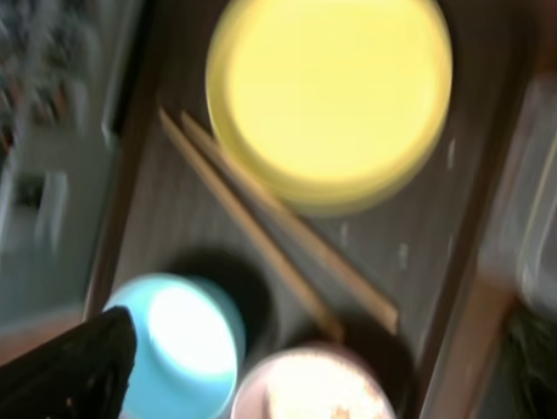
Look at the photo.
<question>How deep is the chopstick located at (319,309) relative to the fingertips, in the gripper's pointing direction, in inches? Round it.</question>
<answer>7in in the pointing direction.</answer>
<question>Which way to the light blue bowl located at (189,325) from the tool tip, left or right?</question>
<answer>The light blue bowl located at (189,325)? left.</answer>
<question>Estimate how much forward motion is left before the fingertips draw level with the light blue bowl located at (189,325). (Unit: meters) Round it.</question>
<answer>It's 0.19m.</answer>
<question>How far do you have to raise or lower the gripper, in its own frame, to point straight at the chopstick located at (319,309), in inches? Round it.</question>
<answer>The TCP, moving up or down in the end effector's frame to center on the chopstick located at (319,309), needs to go 6in down.</answer>
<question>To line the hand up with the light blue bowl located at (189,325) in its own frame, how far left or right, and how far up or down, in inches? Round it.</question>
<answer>The gripper should go 4in to the left and 7in down.</answer>
